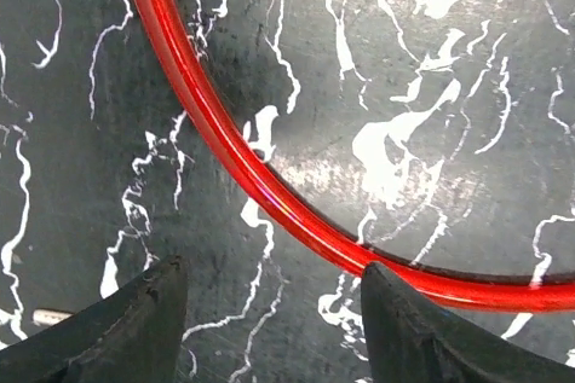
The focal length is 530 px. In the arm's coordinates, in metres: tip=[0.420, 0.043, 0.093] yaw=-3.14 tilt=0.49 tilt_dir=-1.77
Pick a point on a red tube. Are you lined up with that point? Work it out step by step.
Red tube: pixel (260, 173)
Going straight down, the gripper lands at: (256, 190)
Gap right in the picture: about 0.002 m
Gap up in the picture: about 0.006 m
Picture right, in the arm's axes = (cos(yaw), sin(yaw)) = (cos(-3.14), sin(-3.14)) = (-1.000, -0.002)
Picture up, in the arm's axes = (-sin(yaw), cos(yaw)) = (0.002, -1.000)
Move = gap right * picture right + gap up * picture up = 0.002 * (-1.000, -0.002) + 0.006 * (0.002, -1.000) = (-0.002, -0.006) m
Target = tip + move = (0.420, 0.043) + (-0.002, -0.006) = (0.418, 0.037) m
Distance to move = sqrt((-0.002)^2 + (-0.006)^2) = 0.006 m
Lined up (within 0.02 m)? 0.006 < 0.02, so yes
